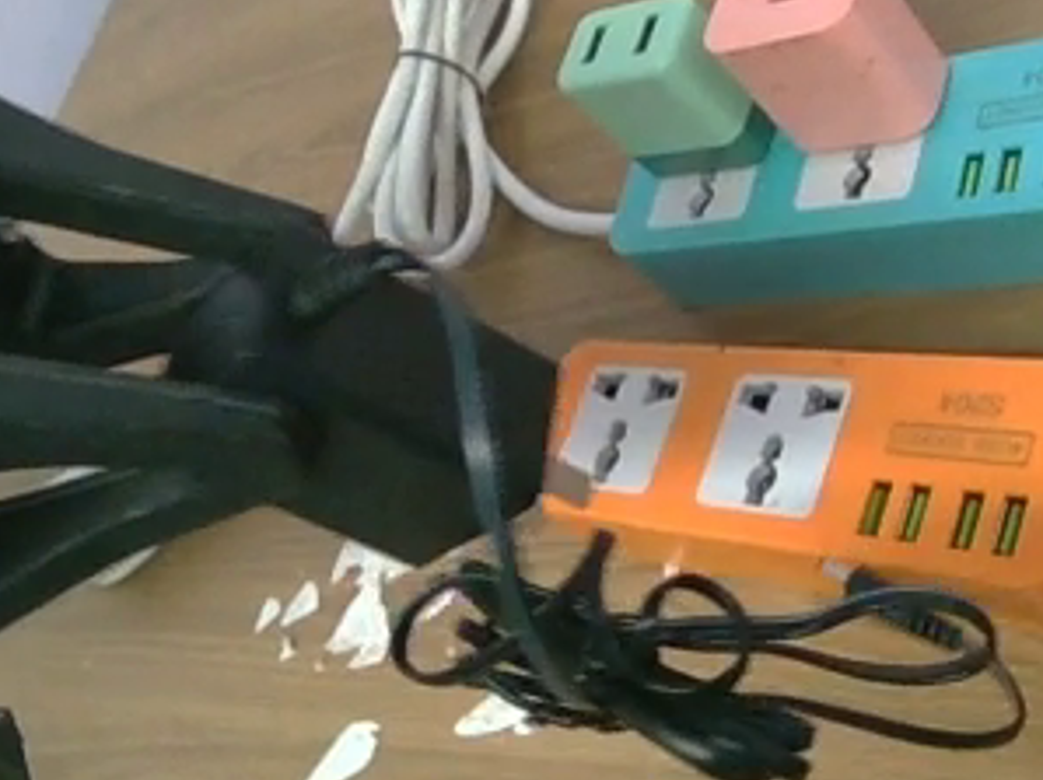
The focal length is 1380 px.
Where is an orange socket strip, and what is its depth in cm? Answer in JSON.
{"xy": [992, 480], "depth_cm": 27.3}
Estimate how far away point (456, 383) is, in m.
0.19
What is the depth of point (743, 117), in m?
0.35
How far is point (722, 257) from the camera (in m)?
0.36
